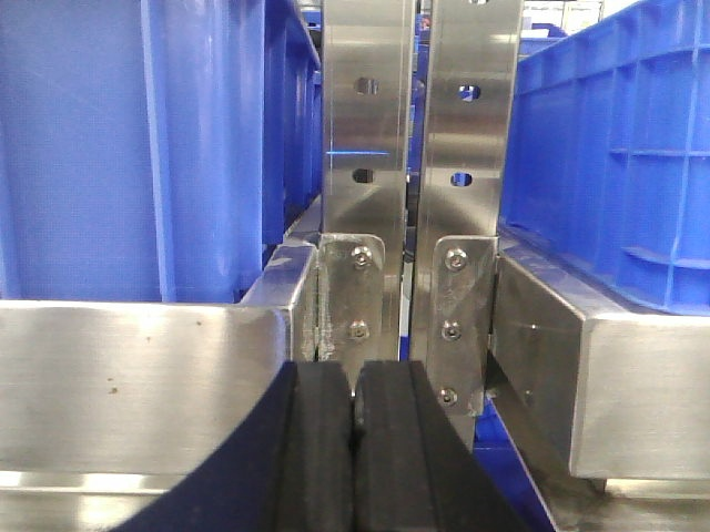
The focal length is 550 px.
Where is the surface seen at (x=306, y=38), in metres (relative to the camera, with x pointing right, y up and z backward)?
(-0.029, 0.160, -0.435)

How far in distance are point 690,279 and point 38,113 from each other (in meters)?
0.324

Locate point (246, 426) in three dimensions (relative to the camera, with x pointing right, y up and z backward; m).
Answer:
(-0.015, -0.030, -0.088)

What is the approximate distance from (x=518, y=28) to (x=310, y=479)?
302 millimetres

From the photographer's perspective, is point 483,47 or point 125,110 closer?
point 125,110

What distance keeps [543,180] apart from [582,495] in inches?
11.45

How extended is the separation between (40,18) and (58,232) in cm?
8.8

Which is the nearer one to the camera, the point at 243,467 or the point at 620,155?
the point at 243,467

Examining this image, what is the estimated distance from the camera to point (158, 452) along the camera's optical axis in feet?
0.733

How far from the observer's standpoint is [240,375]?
21.9cm

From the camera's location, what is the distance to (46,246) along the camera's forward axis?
0.241 m

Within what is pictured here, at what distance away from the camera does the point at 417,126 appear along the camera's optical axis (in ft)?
1.074

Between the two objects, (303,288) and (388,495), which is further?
(303,288)

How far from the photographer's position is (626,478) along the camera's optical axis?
23.2 cm

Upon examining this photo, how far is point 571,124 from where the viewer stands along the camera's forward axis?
16.60 inches

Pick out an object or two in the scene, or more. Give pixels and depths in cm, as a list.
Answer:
- steel shelf posts (361, 166): 31.9 cm

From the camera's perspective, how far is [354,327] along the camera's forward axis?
1.145 ft

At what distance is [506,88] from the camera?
0.316 metres
